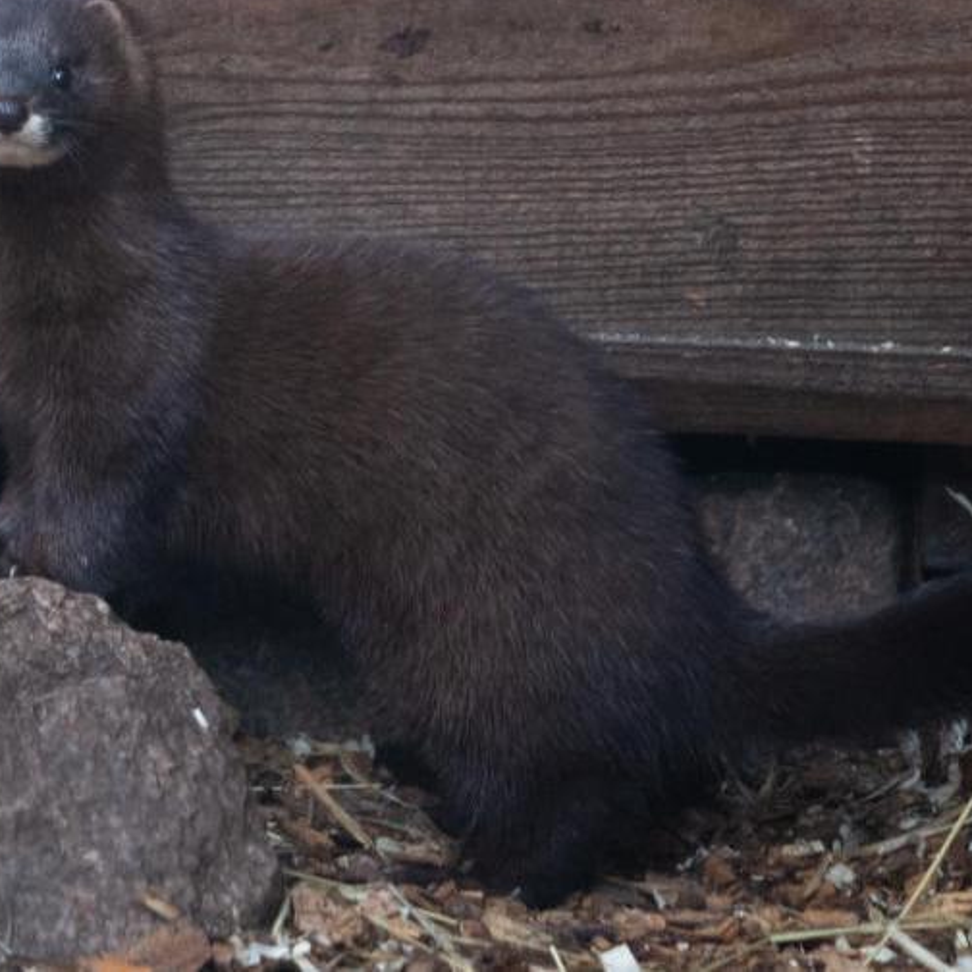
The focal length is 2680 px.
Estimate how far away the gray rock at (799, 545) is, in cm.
474.6
